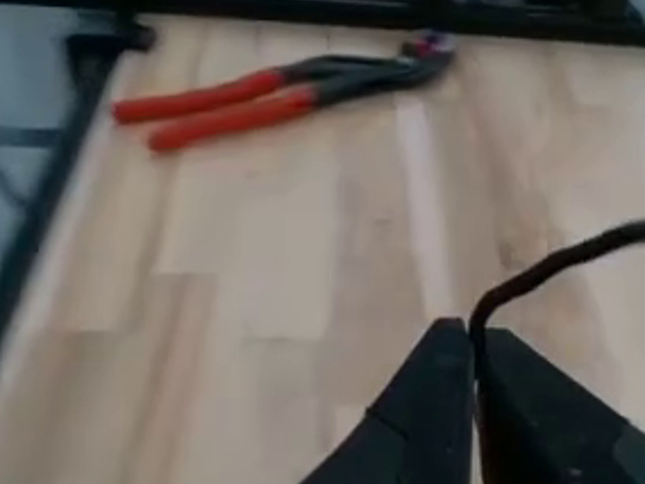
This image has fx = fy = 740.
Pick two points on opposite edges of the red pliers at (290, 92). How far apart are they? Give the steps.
Physical size ≈ 20.0 cm
Edge pixels: (169, 120), (451, 57)
Apparent size = √((451 − 169)² + (120 − 57)²) = 289 px
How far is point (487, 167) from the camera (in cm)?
44.9
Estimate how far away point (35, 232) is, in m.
0.36
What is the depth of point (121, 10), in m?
0.53
